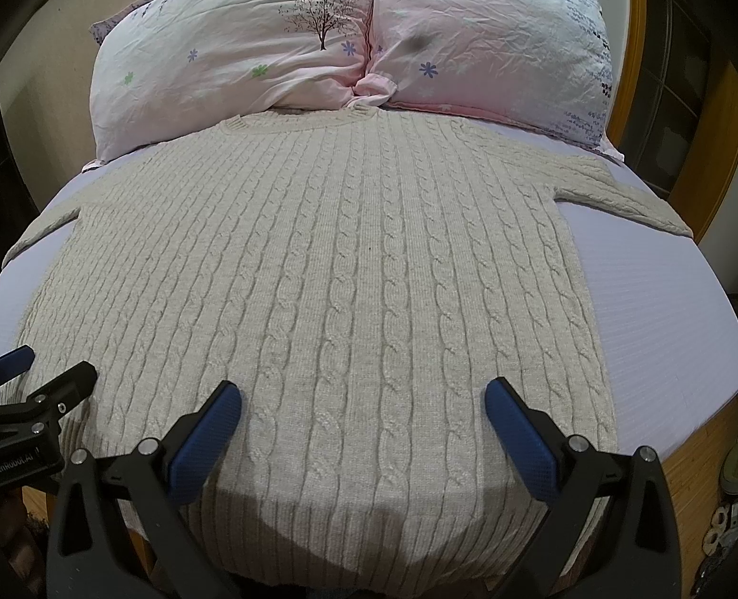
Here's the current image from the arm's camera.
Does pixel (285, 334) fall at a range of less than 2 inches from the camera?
No

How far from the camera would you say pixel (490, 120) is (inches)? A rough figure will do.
12 inches

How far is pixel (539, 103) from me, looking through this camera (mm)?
268 millimetres

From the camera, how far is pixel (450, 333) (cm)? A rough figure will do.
13 centimetres

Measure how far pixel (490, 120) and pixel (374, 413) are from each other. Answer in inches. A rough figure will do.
15 inches

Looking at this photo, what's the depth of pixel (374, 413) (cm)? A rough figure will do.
11 centimetres

